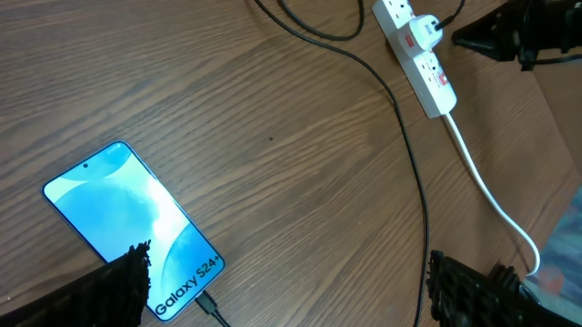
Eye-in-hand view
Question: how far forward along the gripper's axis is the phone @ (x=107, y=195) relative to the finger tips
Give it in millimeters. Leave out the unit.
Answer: 145

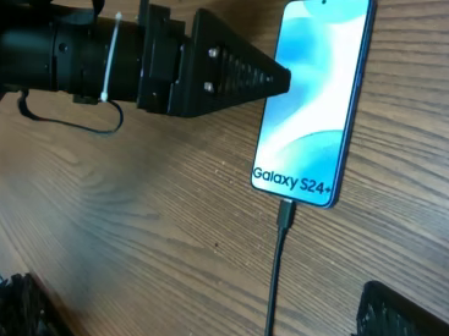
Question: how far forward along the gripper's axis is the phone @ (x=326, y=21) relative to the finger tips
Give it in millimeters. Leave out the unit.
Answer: 240

